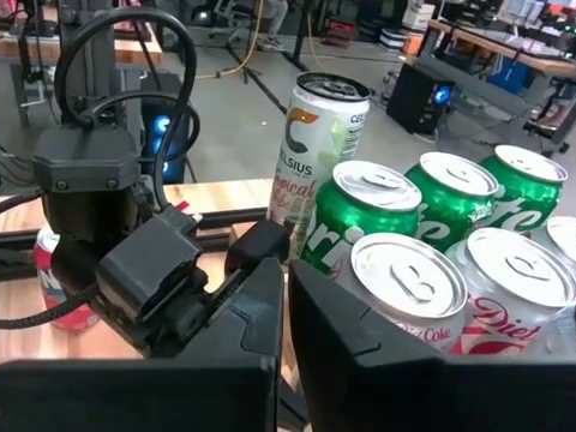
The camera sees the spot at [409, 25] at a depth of 509.5 cm.
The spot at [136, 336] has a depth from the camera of 22.6 cm.
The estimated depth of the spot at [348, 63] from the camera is 456.3 cm.
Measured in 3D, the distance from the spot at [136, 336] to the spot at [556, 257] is 24.0 cm.
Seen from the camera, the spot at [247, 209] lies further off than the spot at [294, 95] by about 38.8 cm.
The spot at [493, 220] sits 32.3 cm from the camera.
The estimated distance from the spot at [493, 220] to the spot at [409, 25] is 554.0 cm.
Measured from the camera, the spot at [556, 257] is 22.2 cm away.
